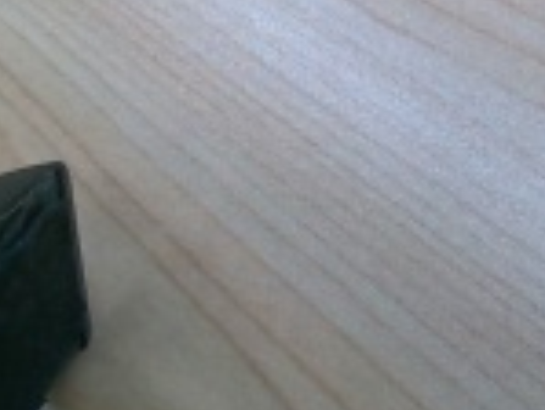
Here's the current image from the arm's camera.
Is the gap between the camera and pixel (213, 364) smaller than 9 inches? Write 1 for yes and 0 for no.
1
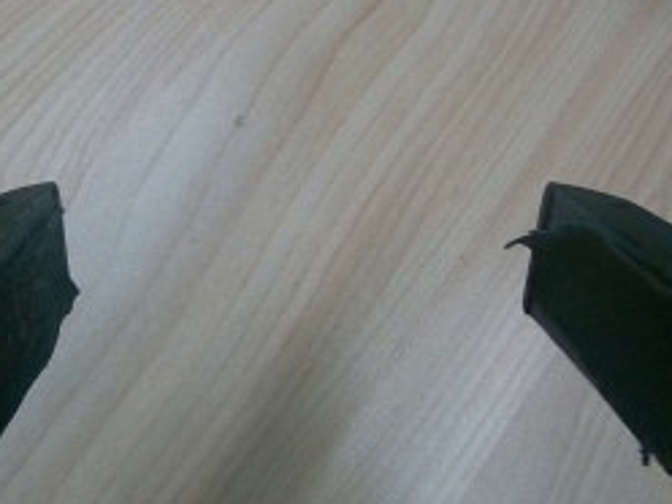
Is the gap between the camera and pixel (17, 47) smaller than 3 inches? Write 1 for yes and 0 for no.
0
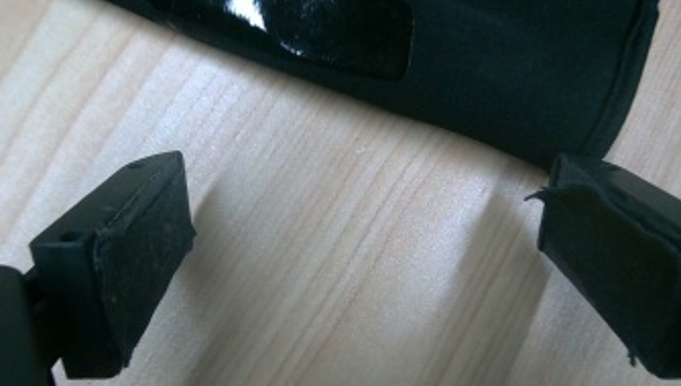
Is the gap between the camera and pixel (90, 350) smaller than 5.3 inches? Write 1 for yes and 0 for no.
1
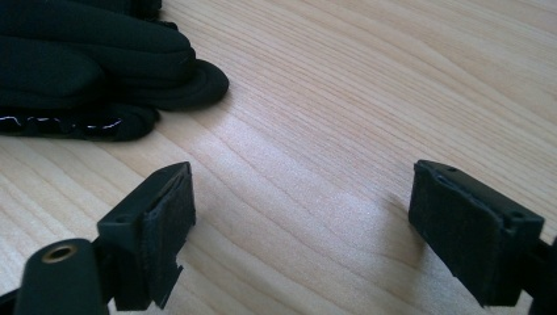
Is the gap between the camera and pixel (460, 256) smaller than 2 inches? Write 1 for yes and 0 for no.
0
